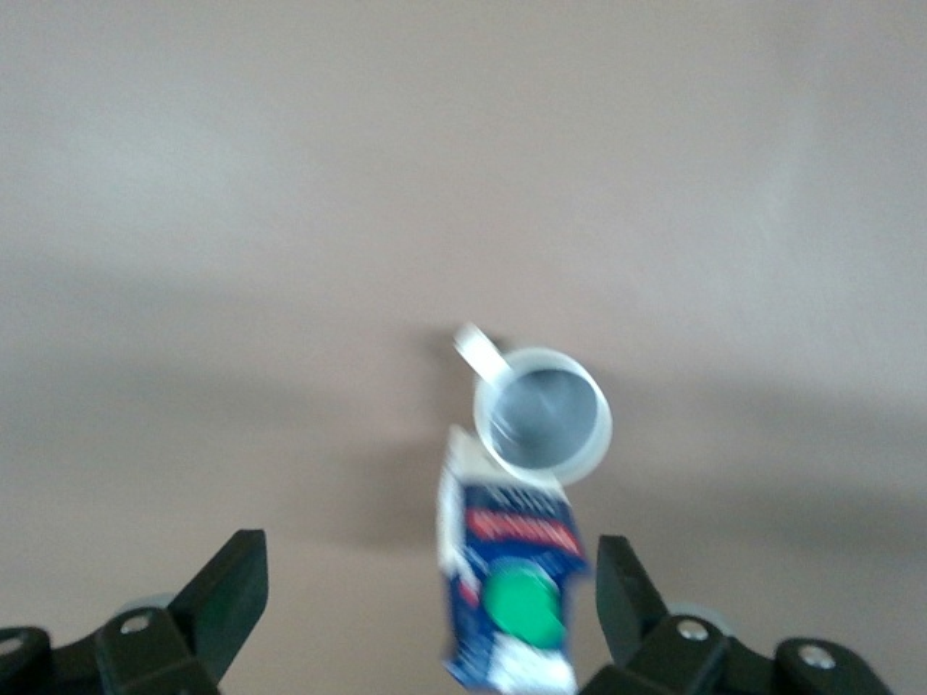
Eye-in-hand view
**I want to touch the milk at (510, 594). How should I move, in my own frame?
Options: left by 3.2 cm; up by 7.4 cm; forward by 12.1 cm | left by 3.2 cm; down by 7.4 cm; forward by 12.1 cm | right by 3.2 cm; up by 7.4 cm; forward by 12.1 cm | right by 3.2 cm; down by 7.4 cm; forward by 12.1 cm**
right by 3.2 cm; down by 7.4 cm; forward by 12.1 cm

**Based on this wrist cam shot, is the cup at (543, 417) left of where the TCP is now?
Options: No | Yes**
No

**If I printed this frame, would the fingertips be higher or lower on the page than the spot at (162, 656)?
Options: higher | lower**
higher

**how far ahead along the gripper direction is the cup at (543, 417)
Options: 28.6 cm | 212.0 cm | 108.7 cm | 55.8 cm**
28.6 cm

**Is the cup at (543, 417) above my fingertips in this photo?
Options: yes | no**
yes

